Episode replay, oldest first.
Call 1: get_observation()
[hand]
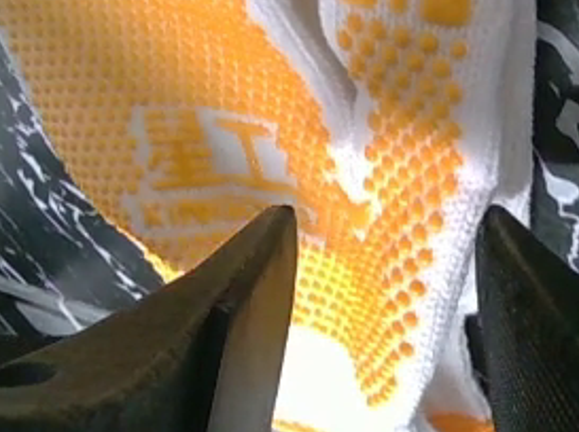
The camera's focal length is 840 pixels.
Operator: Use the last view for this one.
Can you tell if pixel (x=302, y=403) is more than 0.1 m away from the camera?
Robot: Yes.
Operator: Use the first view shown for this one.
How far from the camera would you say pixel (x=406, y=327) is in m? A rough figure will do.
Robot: 0.16
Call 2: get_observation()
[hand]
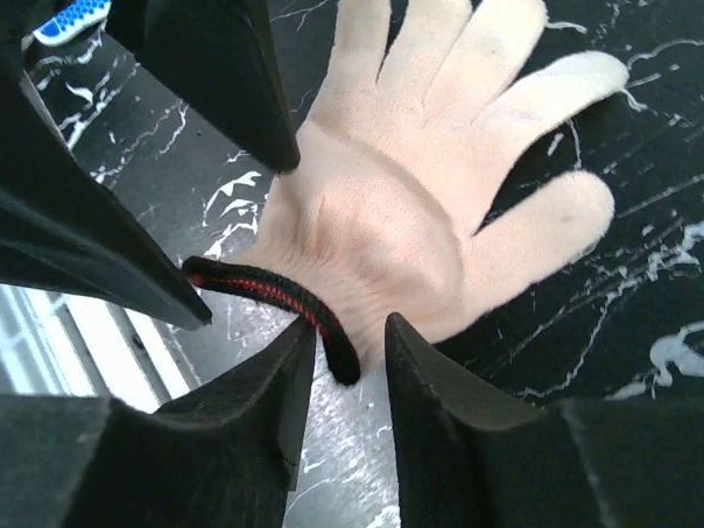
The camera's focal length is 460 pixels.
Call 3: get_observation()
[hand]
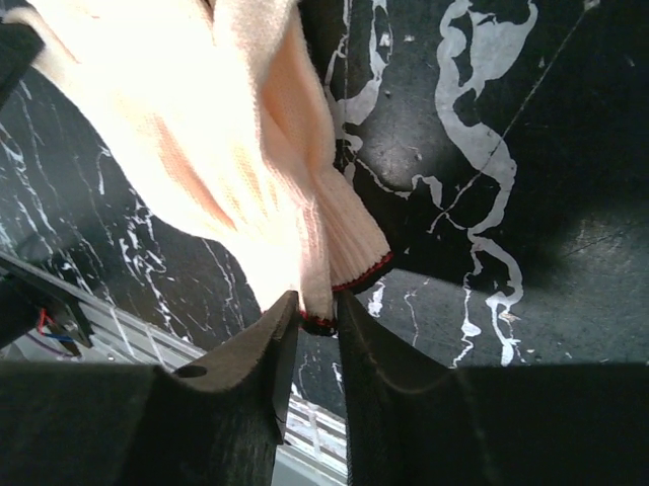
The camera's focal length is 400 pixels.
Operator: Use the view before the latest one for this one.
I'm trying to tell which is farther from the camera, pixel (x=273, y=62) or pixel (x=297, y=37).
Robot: pixel (x=297, y=37)
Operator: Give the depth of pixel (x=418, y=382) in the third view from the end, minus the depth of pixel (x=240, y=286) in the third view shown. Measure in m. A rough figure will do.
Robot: -0.05
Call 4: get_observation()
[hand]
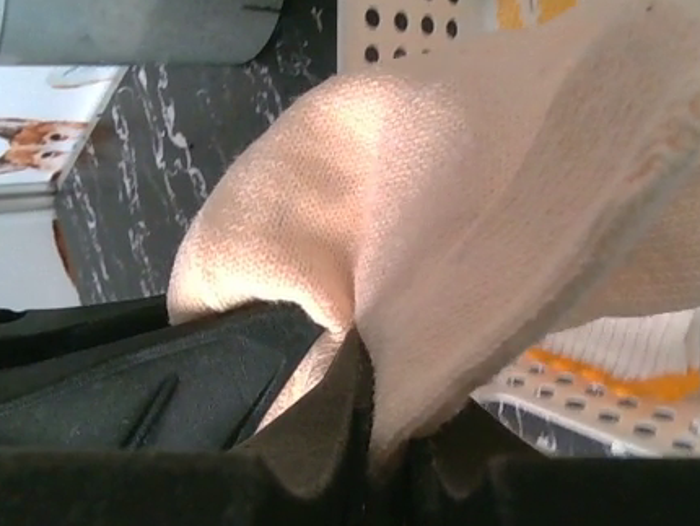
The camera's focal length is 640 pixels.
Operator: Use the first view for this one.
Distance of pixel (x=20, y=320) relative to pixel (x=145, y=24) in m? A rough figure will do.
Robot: 0.35
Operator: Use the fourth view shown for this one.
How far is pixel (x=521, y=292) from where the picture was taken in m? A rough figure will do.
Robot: 0.09
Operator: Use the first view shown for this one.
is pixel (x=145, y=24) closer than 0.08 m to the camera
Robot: No.
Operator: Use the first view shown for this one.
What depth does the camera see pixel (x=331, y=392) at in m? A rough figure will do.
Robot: 0.22
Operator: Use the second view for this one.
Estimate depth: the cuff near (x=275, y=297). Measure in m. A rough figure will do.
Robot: 0.14
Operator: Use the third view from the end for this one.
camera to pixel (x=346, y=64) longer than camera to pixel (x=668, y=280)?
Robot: Yes.
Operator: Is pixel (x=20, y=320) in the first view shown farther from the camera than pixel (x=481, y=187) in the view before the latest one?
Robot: Yes.
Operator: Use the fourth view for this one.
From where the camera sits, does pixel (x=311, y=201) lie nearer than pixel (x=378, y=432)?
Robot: No.
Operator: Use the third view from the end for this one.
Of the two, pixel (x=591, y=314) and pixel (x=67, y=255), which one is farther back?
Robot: pixel (x=591, y=314)
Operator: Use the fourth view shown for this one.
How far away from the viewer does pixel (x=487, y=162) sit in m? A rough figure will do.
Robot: 0.11
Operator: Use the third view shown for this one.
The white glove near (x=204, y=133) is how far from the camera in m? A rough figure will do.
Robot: 0.15
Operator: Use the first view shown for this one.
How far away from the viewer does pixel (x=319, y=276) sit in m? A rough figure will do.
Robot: 0.19
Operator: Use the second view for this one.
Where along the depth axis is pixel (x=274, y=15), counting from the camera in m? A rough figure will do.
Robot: 0.24
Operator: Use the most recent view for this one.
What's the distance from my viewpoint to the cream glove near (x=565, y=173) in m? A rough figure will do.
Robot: 0.09
